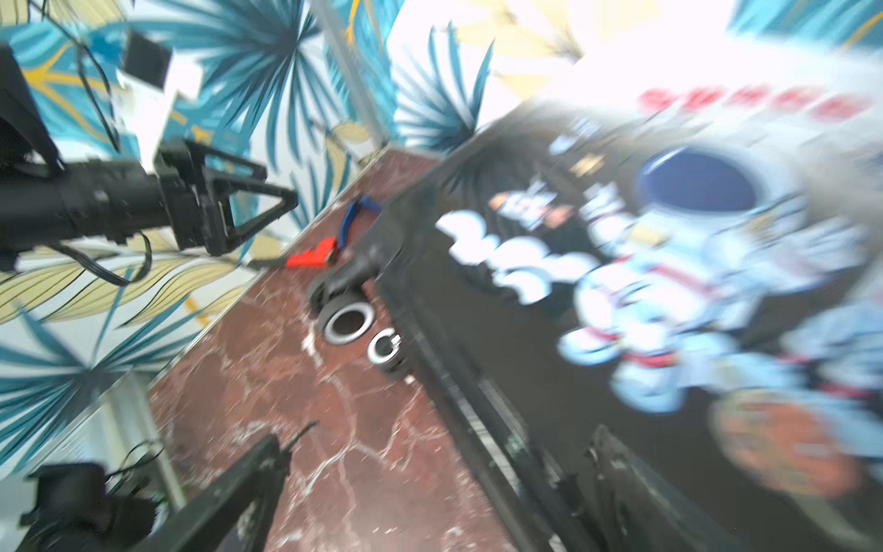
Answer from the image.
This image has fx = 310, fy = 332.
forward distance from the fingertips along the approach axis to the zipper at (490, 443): 0.046 metres
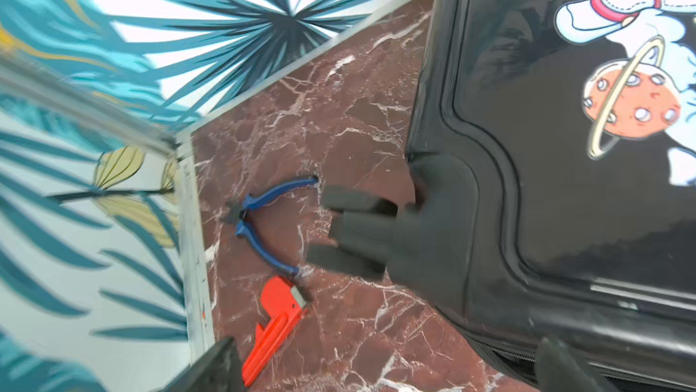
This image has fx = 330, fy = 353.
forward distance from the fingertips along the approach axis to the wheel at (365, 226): 0.090 metres
